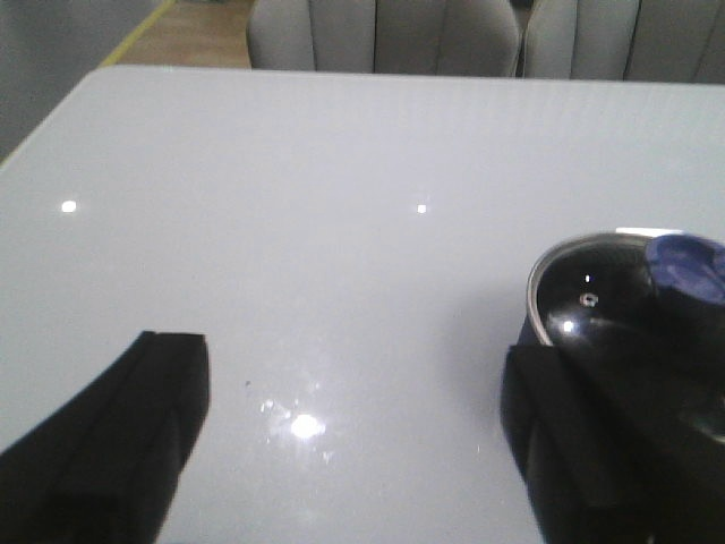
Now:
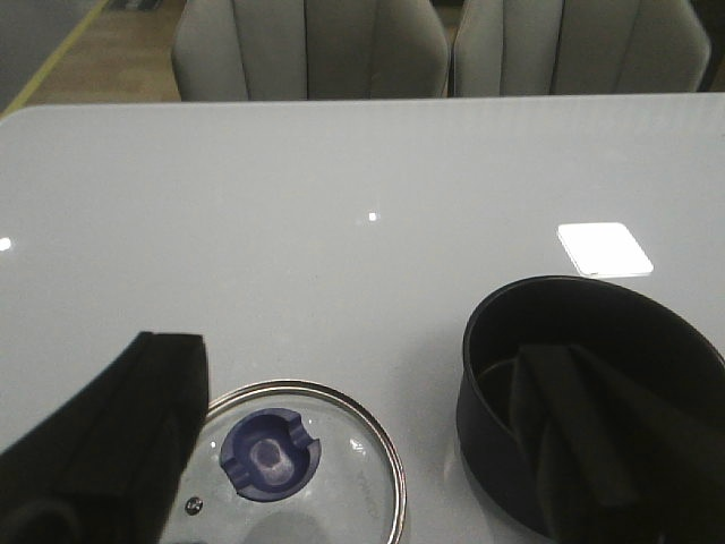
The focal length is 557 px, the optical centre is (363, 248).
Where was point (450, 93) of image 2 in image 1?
[517, 79]
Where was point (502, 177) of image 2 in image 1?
[569, 156]
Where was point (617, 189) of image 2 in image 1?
[690, 175]
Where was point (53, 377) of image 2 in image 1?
[128, 307]
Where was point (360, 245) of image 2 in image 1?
[421, 211]
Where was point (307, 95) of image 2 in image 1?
[372, 77]
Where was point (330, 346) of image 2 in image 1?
[388, 300]
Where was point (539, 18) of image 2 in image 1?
[615, 7]
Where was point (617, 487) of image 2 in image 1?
on the gripper
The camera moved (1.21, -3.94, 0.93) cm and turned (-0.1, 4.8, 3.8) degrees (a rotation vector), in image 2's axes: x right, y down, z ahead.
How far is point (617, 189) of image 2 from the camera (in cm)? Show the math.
Same point in image 1: (690, 175)
Lens distortion: small
With the camera's turn undone = (690, 175) rotated by (0.1, -4.8, -3.8) degrees = (625, 158)
Disparity in y = 158 - 189 = -31 px
Pixels from centre = 158 - 248 = -90 px
Depth = (focal length * move down - pixels from centre * move ahead) / disparity = (557 * (-3.94) - (-90) * 0.93) / (-31) = (-2194.58 - (-83.7)) / (-31) = -2110.88 / (-31) = 68.1 cm
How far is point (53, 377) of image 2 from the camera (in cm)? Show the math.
Same point in image 1: (128, 307)
Lens distortion: small
With the camera's turn undone = (128, 307) rotated by (0.1, -4.8, -3.8) degrees = (76, 326)
Disparity in y = 326 - 377 = -51 px
Pixels from centre = 326 - 248 = 78 px
Depth = (focal length * move down - pixels from centre * move ahead) / disparity = (557 * (-3.94) - 78 * 0.93) / (-51) = (-2194.58 - 72.54) / (-51) = -2267.12 / (-51) = 44.5 cm
